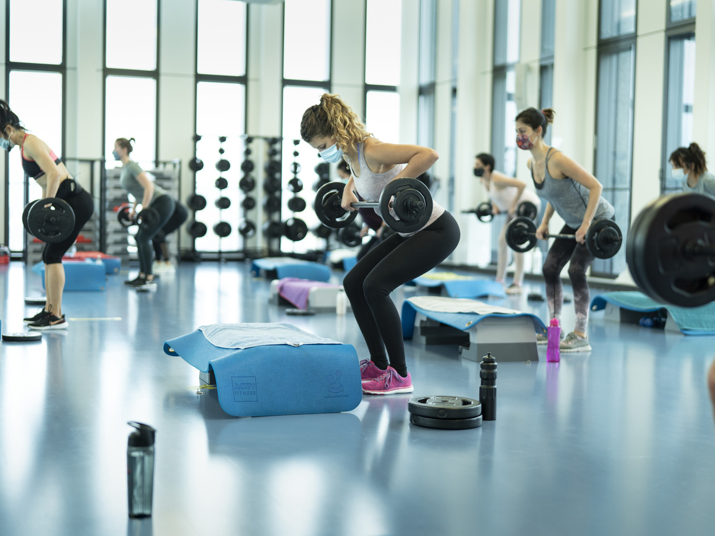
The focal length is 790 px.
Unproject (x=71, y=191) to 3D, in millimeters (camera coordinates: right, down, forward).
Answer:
(-1835, -488, 5108)

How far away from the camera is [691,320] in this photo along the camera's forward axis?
582 centimetres

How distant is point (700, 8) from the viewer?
7.84 metres

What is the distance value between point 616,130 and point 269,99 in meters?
6.10

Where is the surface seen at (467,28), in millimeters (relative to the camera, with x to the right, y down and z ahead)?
(1642, -3569, 11730)

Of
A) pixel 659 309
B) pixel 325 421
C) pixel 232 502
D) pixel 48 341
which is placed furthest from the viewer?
pixel 659 309

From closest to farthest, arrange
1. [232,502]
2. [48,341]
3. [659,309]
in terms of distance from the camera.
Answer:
[232,502] → [48,341] → [659,309]

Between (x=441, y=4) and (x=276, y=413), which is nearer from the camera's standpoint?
(x=276, y=413)

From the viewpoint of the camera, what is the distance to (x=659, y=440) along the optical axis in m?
2.94

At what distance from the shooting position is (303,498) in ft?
7.25

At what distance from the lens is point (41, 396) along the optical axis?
3431 millimetres

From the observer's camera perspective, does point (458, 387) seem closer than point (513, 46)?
Yes

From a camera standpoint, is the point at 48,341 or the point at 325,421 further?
the point at 48,341

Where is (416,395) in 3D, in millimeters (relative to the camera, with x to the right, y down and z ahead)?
(268, 580, 3574)

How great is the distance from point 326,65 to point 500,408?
36.9 ft

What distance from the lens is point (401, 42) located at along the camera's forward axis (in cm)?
1397

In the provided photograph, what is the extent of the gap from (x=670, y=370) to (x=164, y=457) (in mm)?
3034

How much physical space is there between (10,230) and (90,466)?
36.5ft

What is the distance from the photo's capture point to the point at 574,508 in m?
2.18

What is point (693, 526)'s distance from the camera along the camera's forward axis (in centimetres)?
205

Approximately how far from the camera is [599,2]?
9.54 metres

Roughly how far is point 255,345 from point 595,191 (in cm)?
239

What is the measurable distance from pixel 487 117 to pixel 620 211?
310cm
